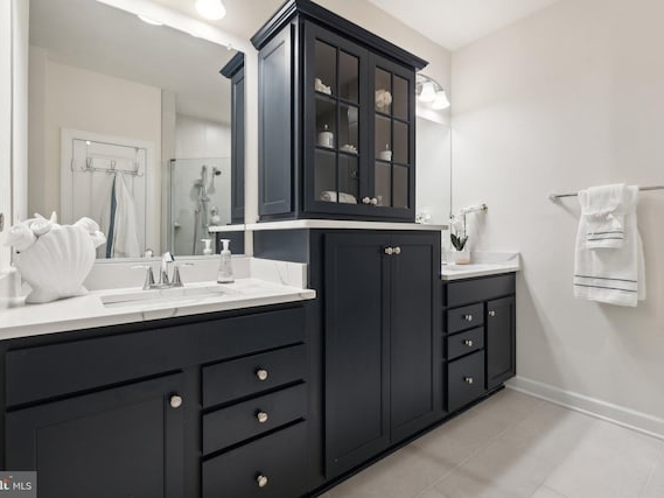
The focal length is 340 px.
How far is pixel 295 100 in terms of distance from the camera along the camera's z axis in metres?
1.56

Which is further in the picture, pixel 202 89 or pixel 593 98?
pixel 593 98

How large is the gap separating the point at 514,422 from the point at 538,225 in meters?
1.32

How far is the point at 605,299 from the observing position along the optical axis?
2031 mm

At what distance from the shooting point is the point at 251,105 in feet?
5.97

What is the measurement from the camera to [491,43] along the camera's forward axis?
8.91ft

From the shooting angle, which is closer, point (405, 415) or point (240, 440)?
point (240, 440)

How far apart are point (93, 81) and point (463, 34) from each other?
263 centimetres

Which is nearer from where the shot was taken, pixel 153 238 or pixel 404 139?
pixel 153 238

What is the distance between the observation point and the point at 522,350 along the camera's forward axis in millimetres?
2539

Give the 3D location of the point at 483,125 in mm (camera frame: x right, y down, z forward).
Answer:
(1212, -990, 2753)

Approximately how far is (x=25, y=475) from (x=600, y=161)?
2.99 m

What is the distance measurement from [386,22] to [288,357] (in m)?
2.42

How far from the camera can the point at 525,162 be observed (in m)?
2.51

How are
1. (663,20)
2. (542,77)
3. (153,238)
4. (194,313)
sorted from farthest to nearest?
1. (542,77)
2. (663,20)
3. (153,238)
4. (194,313)

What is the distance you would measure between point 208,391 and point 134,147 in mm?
1090

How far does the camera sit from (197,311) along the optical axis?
1088 millimetres

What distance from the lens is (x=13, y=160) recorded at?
1200mm

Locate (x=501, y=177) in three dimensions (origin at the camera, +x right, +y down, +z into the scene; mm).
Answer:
(1296, -546, 2641)

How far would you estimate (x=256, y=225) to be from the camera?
1670mm

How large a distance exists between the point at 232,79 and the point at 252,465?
1779 millimetres

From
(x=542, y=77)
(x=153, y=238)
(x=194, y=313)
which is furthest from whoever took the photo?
(x=542, y=77)

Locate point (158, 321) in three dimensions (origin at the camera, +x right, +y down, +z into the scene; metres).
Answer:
(-0.53, 0.22, 1.04)
